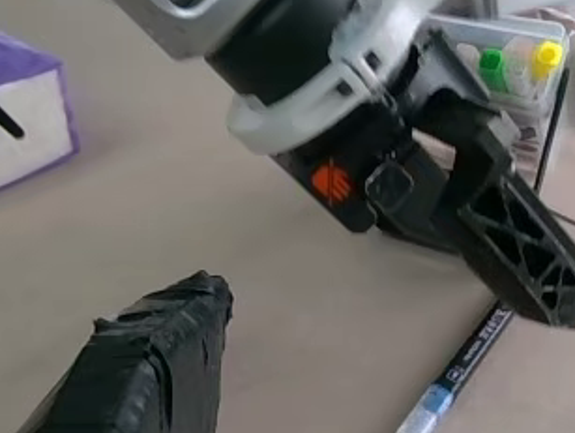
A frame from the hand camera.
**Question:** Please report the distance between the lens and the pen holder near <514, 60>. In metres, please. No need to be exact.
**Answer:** 0.28

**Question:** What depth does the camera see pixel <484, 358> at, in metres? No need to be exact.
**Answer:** 0.28

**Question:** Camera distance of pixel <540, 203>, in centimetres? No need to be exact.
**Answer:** 22

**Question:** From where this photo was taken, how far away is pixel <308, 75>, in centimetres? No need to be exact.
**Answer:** 20

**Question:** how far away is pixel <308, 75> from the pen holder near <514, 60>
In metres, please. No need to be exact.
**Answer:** 0.12

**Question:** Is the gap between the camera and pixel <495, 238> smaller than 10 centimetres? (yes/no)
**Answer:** no

